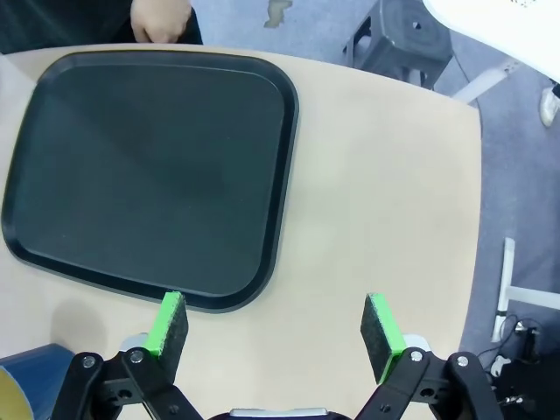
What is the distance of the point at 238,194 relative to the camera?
1.018 ft

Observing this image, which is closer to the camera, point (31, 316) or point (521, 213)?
point (31, 316)

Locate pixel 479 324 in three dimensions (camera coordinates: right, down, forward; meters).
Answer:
(0.892, 0.474, 1.160)

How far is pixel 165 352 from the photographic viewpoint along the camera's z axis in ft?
0.340

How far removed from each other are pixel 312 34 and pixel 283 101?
1.123 metres

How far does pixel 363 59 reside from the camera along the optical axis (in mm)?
1014

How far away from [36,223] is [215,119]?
0.248m

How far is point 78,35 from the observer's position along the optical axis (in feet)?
1.025

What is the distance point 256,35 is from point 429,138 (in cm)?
113.5

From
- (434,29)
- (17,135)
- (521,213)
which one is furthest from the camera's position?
(521,213)

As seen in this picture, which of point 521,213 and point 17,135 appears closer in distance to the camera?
point 17,135

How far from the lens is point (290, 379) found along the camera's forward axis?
304 millimetres

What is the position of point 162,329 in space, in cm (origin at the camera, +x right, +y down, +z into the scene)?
(-4.5, 4.3, 11.0)

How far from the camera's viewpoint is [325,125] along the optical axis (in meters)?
0.323

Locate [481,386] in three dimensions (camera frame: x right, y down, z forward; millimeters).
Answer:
(60, 50, 70)

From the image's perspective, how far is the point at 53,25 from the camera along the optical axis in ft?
0.922

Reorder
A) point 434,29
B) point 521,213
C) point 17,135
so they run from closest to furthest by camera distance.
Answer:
point 17,135 < point 434,29 < point 521,213

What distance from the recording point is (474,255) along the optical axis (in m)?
0.325

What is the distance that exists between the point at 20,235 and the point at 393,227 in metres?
0.439

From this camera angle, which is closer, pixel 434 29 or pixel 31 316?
pixel 31 316

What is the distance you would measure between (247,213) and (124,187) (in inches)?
5.28

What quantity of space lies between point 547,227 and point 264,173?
5.452ft

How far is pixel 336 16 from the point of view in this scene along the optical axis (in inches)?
47.99
